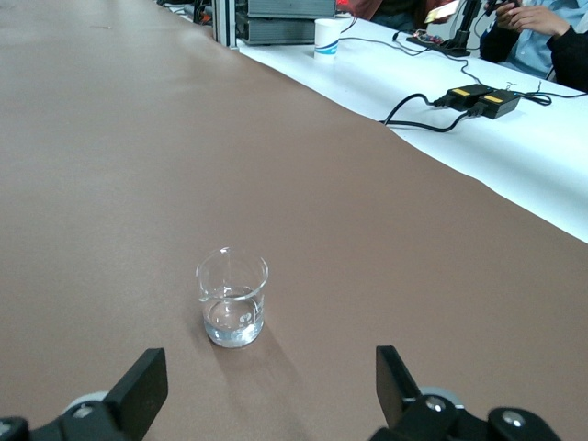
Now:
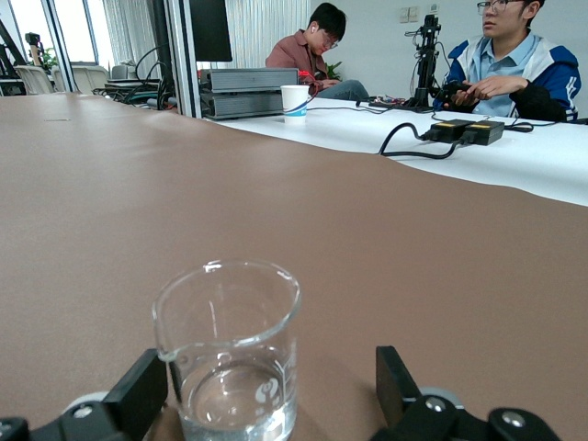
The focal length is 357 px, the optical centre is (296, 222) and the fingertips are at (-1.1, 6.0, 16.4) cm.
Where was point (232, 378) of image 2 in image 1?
[231, 304]
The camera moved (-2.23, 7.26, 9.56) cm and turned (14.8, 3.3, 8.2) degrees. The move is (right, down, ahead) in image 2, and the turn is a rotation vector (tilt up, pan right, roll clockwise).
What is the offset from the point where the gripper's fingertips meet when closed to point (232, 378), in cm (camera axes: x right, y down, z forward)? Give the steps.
In image 1: (231, 304)
Lens distortion: small
Without the rotation = (231, 304) rotated by (-14.8, -3.3, -8.2) degrees = (222, 423)
Parallax in y = 423 − 378 = 45 px
Pixels from centre = 423 − 222 = 201 px
Depth = (focal length × move down − pixels from centre × move ahead) / parallax = (357 × 7.26 − 201 × 9.56) / 45 = (2591.82 − 1921.56) / 45 = 670.26 / 45 = 14.9 cm
Right of the camera = (x − centre x) × depth / focal length = (232 − 296) × 14.9 / 357 = -2.7 cm
Down from the camera = (y − centre y) × depth / focal length = (378 − 222) × 14.9 / 357 = 6.5 cm
Offset = (right, down, depth) − fingertips = (-2.7, 6.5, 14.9) − (-1.1, 6.0, 16.4) = (-1.6, 0.5, -1.5) cm
If I closed now, would that point be between the fingertips? yes
